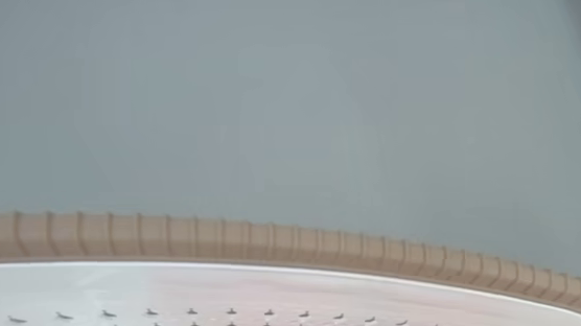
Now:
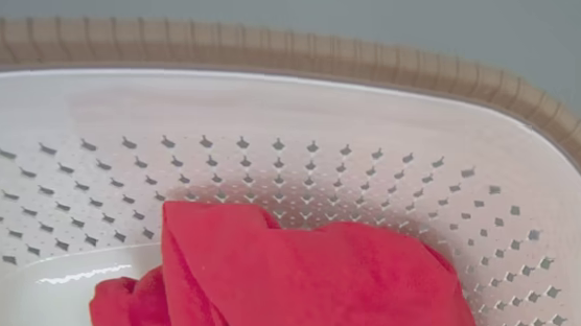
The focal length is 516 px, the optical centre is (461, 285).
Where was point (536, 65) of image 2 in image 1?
[568, 229]
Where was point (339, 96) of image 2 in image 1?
[451, 294]
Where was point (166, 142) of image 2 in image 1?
[269, 312]
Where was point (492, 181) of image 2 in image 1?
out of view
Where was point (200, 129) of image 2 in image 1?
[307, 305]
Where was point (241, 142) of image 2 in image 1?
[338, 315]
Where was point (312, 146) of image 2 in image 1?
[402, 322]
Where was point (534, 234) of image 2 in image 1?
out of view
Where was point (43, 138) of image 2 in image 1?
[157, 304]
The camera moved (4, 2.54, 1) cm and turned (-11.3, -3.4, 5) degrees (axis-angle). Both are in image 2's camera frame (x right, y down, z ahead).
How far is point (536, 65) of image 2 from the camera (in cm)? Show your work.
Match in image 1: (568, 229)
Lens distortion: small
Without the rotation = (568, 229) rotated by (11.3, 3.4, -5) degrees = (596, 110)
Shift in x = 596 - 536 = 60 px
Pixels from centre = 596 - 461 = 135 px
Depth = (focal length * move right - pixels from centre * move ahead) / shift = (516 * 4 - 135 * 1) / 60 = (2064 - 135) / 60 = 1929 / 60 = 32.1 cm
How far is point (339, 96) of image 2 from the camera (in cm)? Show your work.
Match in image 1: (451, 294)
Lens distortion: small
Without the rotation = (451, 294) rotated by (11.3, 3.4, -5) degrees = (478, 191)
Shift in x = 478 - 339 = 139 px
Pixels from centre = 478 - 461 = 17 px
Depth = (focal length * move right - pixels from centre * move ahead) / shift = (516 * 4 - 17 * 1) / 139 = (2064 - 17) / 139 = 2047 / 139 = 14.7 cm
